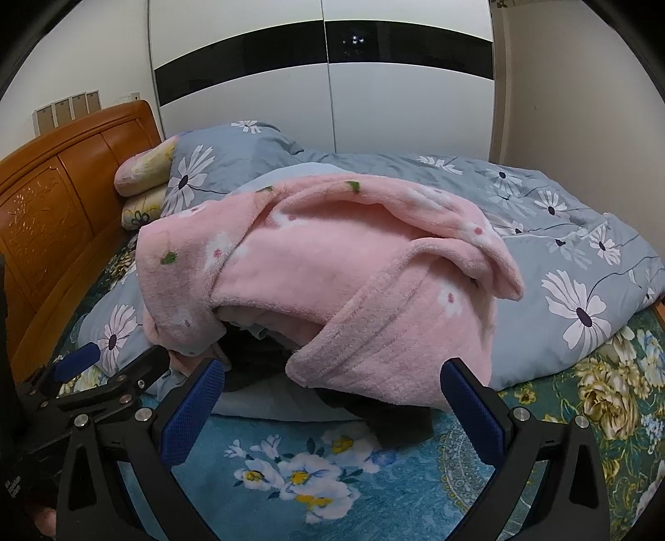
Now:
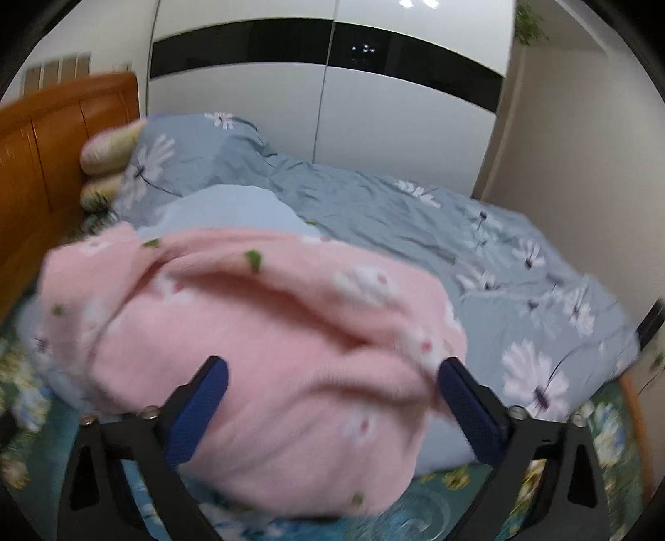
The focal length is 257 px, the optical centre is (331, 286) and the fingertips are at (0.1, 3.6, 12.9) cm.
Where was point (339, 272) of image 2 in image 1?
[410, 187]
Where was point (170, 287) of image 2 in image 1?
[286, 218]
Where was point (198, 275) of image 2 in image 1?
[308, 205]
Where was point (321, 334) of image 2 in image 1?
[406, 236]
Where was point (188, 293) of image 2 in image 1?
[302, 219]
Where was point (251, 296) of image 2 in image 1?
[351, 215]
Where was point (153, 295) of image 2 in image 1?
[270, 227]
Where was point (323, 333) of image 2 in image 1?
[406, 235]
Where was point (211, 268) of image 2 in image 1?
[320, 197]
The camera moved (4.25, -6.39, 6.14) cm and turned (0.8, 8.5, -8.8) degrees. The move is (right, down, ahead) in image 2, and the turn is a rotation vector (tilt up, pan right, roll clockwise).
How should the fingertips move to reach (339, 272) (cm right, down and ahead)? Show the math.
Same point in image 1: (410, 187)
Lens distortion: too large to triangulate
Estimated depth ≈ 14.1 cm
Right of the camera = (x - centre x) × depth / focal length = (339 - 331) × 14.1 / 257 = 0.4 cm
Down from the camera = (y - centre y) × depth / focal length = (272 - 286) × 14.1 / 257 = -0.8 cm
From the fingertips = (right, down, depth) - fingertips = (0.4, -0.8, 14.1) - (0.1, 3.6, 12.9) = (0.3, -4.4, 1.2) cm
Between the fingers? no
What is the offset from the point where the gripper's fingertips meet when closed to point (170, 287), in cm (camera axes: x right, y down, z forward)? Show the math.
Same point in image 1: (286, 218)
Lens distortion: too large to triangulate
Estimated depth ≈ 14.5 cm
Right of the camera ≈ -10.6 cm
Down from the camera ≈ 0.0 cm
From the fingertips = (right, down, depth) - fingertips = (-10.6, 0.0, 14.5) - (0.1, 3.6, 12.9) = (-10.7, -3.6, 1.6) cm
Between the fingers? no
